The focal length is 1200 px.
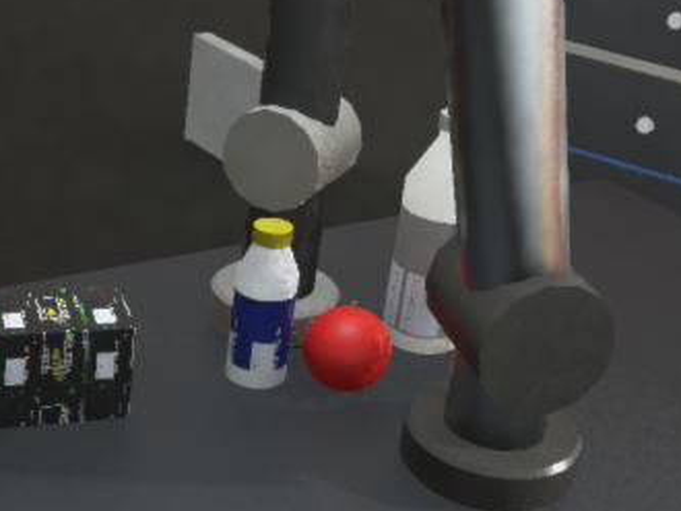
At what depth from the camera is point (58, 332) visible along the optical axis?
850 millimetres

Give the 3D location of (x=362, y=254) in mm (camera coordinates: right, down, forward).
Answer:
(22, -1, 1217)

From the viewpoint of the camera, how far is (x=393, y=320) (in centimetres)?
104.5

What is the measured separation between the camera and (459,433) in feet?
2.828

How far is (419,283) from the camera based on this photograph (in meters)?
1.017

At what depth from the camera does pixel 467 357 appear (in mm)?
818

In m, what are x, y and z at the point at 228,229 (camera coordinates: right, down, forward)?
(-0.258, -0.060, 2.805)

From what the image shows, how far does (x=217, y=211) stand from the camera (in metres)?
2.897

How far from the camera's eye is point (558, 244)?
79.3 centimetres

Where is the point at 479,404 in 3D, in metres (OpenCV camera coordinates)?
(0.098, 0.106, 0.844)

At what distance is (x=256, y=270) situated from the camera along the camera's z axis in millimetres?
921

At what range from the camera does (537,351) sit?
0.801 metres
